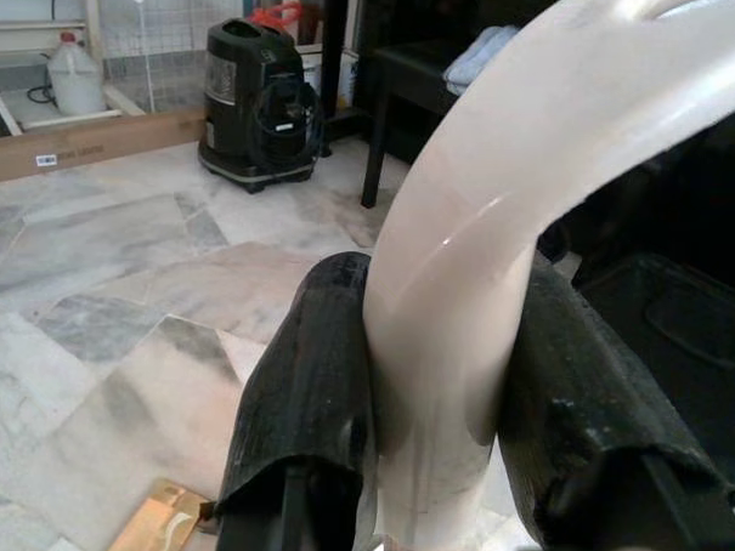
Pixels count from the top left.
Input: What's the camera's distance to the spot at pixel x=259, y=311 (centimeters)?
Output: Around 108.7 cm
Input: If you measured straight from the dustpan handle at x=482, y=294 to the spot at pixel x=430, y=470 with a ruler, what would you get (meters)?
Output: Around 0.035 m
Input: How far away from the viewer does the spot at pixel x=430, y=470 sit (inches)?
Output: Around 3.0 in
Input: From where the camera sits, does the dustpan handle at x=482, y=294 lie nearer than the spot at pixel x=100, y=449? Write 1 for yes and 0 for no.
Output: 1
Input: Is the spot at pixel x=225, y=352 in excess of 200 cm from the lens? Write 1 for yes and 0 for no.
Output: 0
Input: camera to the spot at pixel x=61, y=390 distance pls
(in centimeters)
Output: Around 87.2 cm
